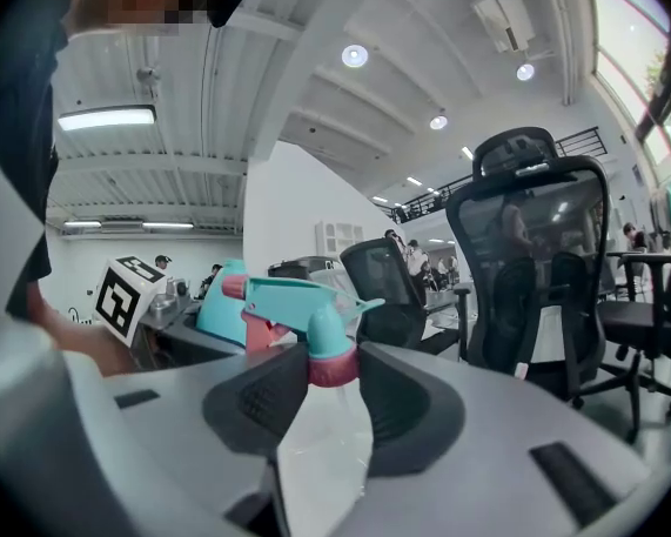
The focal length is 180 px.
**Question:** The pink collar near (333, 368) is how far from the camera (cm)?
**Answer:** 10.1

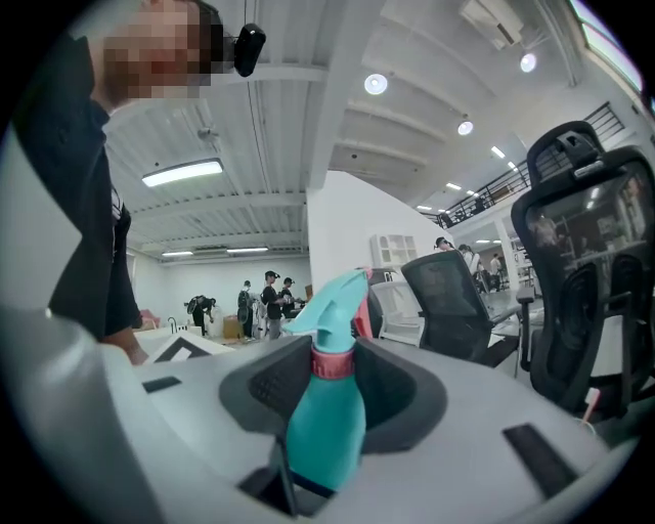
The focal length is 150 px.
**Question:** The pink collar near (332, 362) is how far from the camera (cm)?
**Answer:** 9.6

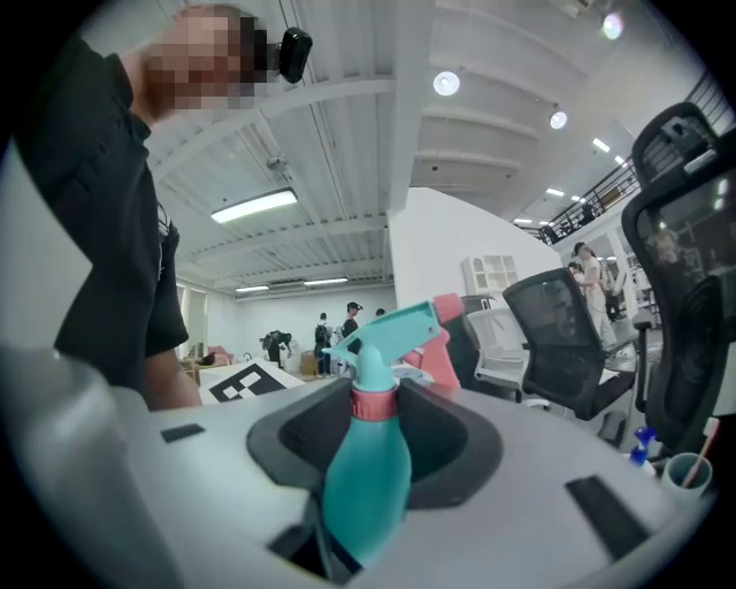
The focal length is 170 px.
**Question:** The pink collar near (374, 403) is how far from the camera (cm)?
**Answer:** 9.7

